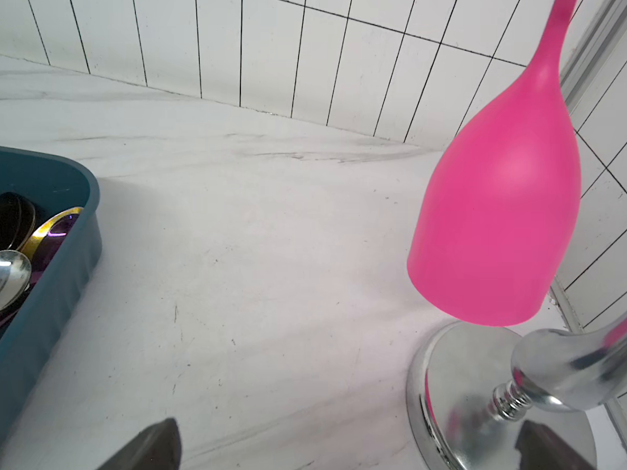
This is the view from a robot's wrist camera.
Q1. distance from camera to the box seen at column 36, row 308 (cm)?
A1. Approx. 22.0cm

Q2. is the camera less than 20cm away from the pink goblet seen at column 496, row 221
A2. Yes

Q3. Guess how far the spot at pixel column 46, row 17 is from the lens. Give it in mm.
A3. Approx. 506mm

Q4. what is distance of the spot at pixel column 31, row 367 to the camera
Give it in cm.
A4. Approx. 23.0cm

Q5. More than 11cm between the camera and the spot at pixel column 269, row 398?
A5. Yes

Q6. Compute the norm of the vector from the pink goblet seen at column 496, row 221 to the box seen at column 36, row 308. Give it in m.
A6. Approx. 0.257m

